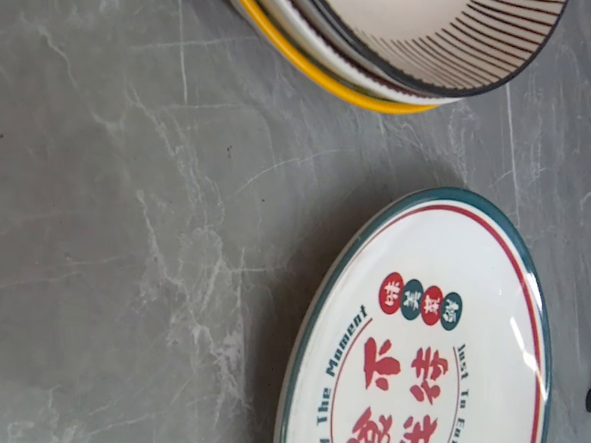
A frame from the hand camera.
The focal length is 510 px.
the point at (424, 363) camera distance	262 millimetres
the point at (252, 393) camera distance	199 millimetres
the point at (60, 416) camera distance	144 millimetres
the point at (485, 125) camera distance	316 millimetres
the point at (247, 441) camera distance	196 millimetres
the point at (19, 151) camera distance	138 millimetres
distance the point at (19, 151) to the point at (485, 125)	253 millimetres
range to the point at (154, 275)	170 millimetres
